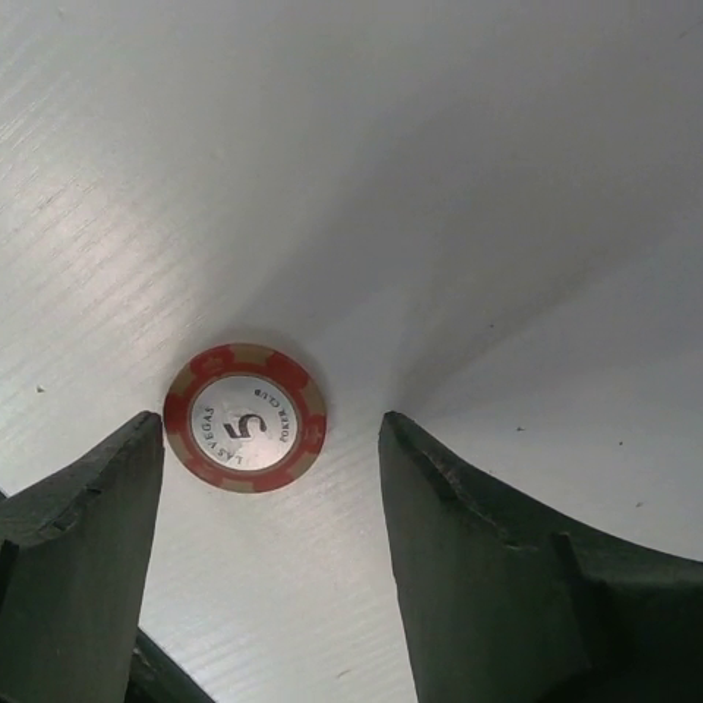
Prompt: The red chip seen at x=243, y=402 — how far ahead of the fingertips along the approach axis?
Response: around 0.007 metres

